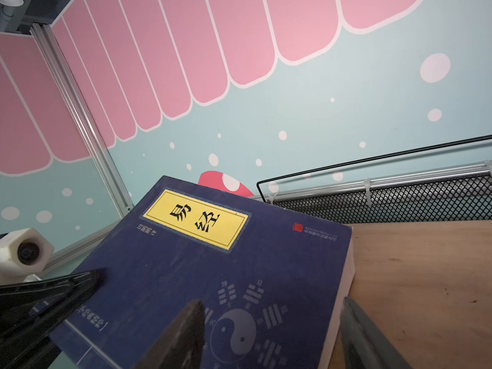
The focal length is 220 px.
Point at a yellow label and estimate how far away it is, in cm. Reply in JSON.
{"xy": [212, 224], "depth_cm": 17.6}
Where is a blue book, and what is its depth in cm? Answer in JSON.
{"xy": [207, 244], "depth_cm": 16.4}
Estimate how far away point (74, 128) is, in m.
0.63
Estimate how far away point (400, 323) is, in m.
0.13
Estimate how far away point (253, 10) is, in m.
0.36
